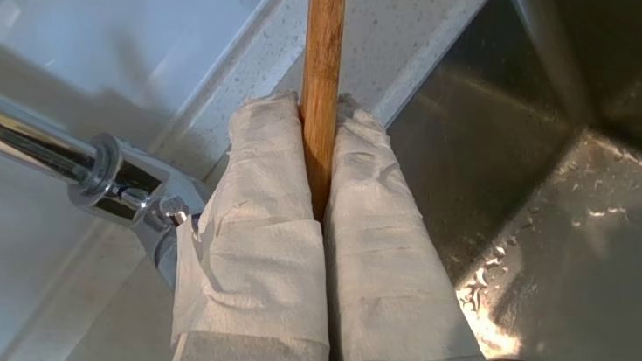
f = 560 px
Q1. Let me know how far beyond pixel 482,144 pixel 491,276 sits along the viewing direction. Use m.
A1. 0.085 metres more distance.

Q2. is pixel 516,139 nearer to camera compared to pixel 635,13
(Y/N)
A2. N

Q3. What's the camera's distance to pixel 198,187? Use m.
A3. Pixel 198,187 sits about 0.343 metres away.

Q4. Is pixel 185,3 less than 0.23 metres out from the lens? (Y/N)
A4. N

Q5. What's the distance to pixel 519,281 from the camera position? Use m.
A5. Somewhere near 0.509 metres.

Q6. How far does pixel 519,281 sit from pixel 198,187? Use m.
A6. approx 0.306 metres

